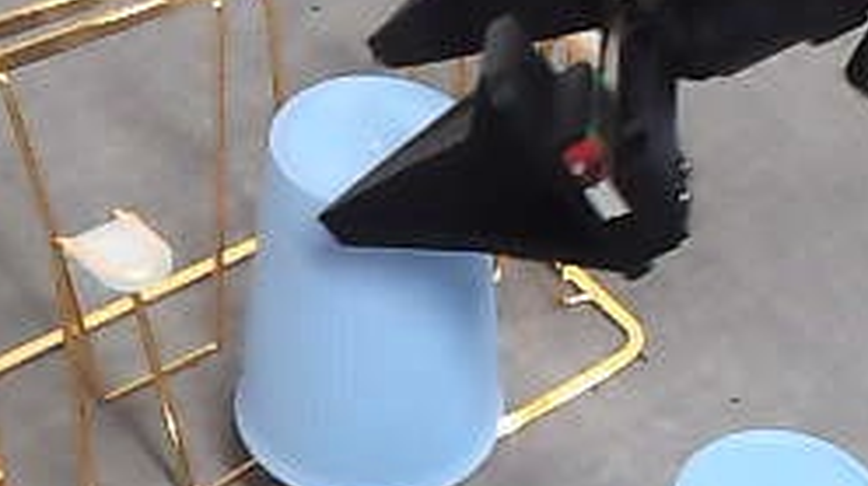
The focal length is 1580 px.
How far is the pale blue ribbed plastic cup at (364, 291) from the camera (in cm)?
44.5
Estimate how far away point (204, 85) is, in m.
0.67
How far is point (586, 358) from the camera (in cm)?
59.0
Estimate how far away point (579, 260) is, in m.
0.40
